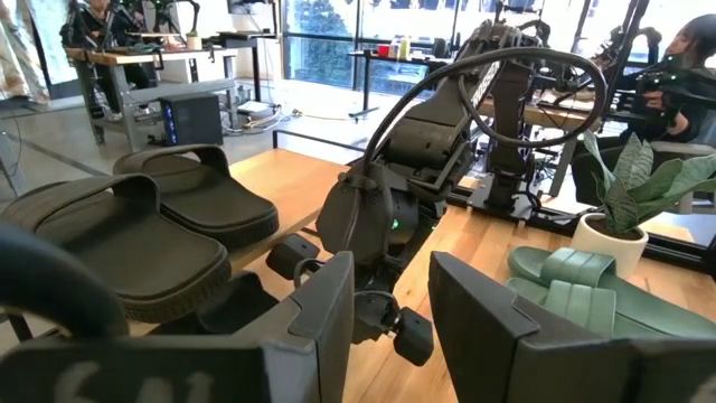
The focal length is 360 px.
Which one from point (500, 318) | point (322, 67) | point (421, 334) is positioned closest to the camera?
point (500, 318)

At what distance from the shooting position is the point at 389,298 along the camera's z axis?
0.320 m

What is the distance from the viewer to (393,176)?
28.6 centimetres

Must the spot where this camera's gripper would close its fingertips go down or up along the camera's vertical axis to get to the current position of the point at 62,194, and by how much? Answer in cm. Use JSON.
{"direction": "up", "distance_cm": 2.9}

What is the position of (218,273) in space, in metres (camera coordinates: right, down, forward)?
(-0.108, 0.052, 0.277)

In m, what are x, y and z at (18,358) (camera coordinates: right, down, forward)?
(-0.032, 0.014, 0.034)

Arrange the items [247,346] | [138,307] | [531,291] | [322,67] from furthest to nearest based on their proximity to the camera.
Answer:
[322,67]
[531,291]
[138,307]
[247,346]

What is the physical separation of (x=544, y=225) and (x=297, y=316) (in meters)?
0.779

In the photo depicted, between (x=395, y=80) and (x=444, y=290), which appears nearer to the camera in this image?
(x=444, y=290)

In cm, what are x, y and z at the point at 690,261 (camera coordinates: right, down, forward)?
(59.4, 10.0, 64.4)

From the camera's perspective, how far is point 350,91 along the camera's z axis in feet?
16.324

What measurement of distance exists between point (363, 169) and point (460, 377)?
0.681 ft

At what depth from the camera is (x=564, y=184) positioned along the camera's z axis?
6.840 feet

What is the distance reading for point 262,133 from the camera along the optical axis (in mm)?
3978

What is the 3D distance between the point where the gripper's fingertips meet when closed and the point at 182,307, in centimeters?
20.5

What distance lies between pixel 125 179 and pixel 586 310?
20.88 inches

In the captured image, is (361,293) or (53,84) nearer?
(361,293)

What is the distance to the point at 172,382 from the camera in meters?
0.035

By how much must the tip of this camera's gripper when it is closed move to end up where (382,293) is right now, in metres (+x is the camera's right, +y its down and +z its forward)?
(0.009, 0.057, 0.205)

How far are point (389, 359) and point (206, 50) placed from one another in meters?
3.763

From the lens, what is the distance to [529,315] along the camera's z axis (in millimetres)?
66

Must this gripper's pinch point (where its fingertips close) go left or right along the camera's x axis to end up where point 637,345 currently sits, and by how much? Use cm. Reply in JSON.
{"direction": "right", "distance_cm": 1.8}

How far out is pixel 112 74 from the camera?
2936 millimetres

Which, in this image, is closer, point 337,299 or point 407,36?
point 337,299

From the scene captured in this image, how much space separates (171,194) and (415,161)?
267 millimetres

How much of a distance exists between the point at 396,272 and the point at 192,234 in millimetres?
187

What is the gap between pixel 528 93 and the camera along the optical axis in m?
0.551
